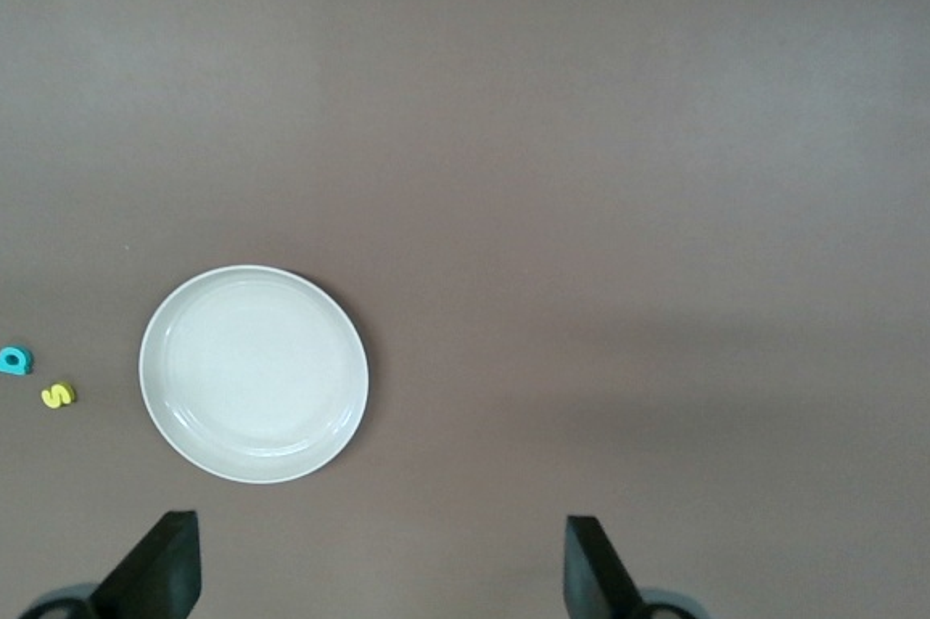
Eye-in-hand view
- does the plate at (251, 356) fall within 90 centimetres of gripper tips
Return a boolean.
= True
